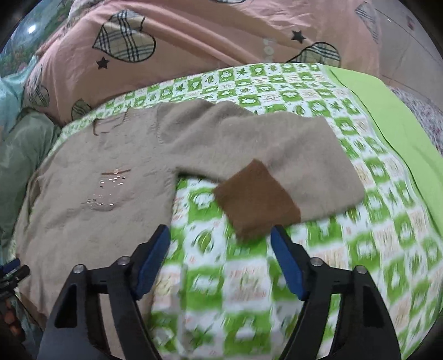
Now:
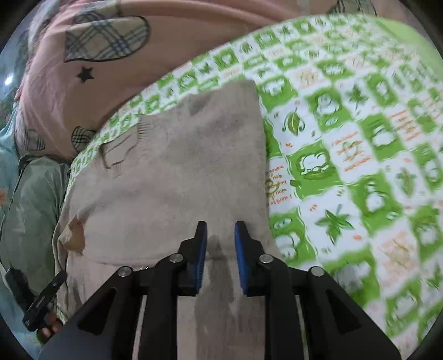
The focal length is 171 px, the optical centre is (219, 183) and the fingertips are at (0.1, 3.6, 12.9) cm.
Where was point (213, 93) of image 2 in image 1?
[174, 104]
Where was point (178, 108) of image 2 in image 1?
[152, 108]
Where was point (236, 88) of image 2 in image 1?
[188, 104]
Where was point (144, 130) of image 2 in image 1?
[128, 116]
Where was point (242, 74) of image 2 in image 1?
[197, 97]
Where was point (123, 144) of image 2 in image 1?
[112, 122]
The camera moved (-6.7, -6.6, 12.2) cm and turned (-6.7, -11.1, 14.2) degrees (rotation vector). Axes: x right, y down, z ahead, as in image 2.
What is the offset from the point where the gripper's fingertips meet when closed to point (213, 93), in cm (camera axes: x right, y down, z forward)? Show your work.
Match in image 1: (174, 104)
Lens distortion: too large to triangulate
Estimated depth ≈ 17.5 cm
Right of the camera ≈ -0.6 cm
Down from the camera ≈ -10.2 cm
From the fingertips = (right, down, depth) - fingertips = (-0.6, -10.2, 17.5) - (0.1, 3.6, 12.9) = (-0.7, -13.8, 4.6) cm
Would the fingertips close on that exact spot? no
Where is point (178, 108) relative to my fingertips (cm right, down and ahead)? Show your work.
Match in image 1: (152, 108)
Lens distortion: too large to triangulate
Estimated depth ≈ 21.8 cm
Right of the camera ≈ -5.7 cm
Down from the camera ≈ -10.3 cm
From the fingertips = (right, down, depth) - fingertips = (-5.7, -10.3, 21.8) - (0.1, 3.6, 12.9) = (-5.8, -13.9, 8.9) cm
Would the fingertips close on that exact spot? no
